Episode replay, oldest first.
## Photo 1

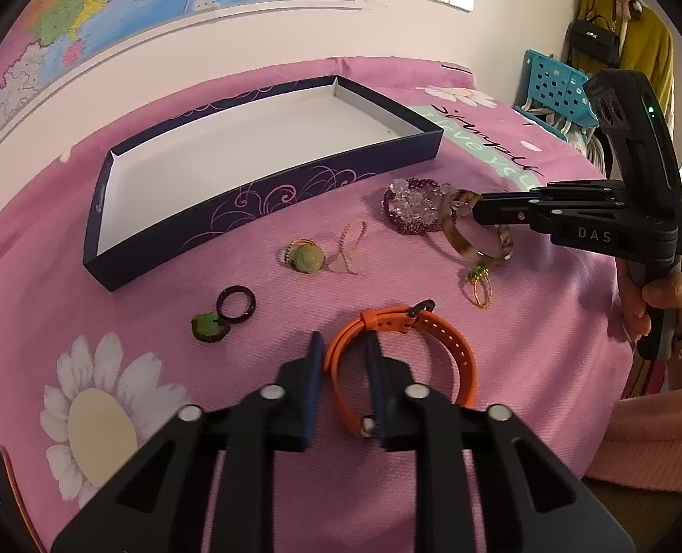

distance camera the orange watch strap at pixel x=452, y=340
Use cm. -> 12.1
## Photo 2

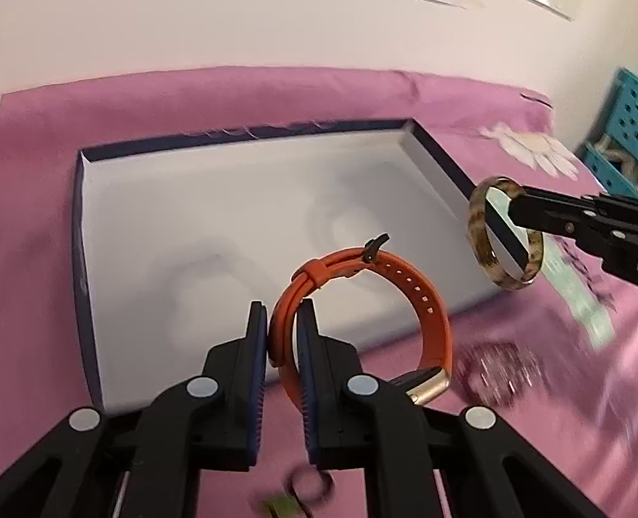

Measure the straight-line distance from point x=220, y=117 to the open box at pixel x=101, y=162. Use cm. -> 12.8
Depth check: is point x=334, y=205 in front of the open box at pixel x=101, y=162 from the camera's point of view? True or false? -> False.
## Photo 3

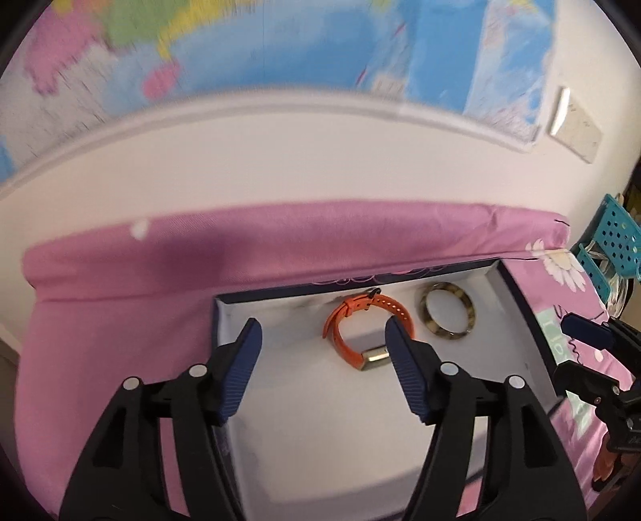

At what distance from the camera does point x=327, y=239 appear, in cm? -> 24.9
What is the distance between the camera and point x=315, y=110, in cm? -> 17.5
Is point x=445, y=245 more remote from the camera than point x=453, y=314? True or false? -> True.
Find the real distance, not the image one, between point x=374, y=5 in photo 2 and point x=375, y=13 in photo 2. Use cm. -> 0.9
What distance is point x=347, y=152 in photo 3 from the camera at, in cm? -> 21.1
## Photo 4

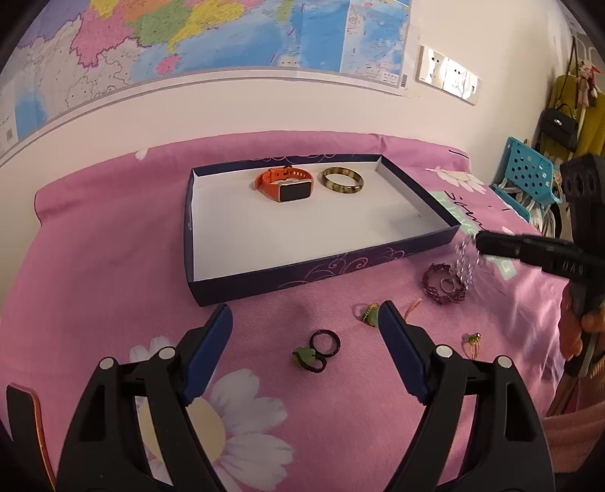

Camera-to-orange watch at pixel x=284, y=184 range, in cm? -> 25.9
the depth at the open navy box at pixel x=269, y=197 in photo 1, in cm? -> 16.6
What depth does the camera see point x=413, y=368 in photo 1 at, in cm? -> 12.3
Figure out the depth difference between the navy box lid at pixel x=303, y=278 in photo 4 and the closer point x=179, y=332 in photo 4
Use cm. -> 4.0
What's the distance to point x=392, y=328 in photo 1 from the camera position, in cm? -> 13.1
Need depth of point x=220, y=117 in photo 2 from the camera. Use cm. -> 32.7
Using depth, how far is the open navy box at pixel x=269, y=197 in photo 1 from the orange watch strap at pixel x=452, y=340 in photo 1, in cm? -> 13.5
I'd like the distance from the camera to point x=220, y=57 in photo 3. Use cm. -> 12.4
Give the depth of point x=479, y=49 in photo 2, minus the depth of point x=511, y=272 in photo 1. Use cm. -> 26.2
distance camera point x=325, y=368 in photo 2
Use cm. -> 8.9
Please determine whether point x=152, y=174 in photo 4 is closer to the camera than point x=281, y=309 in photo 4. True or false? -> False.
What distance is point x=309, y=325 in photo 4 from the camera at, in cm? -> 16.8
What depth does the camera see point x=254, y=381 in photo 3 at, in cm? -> 16.1
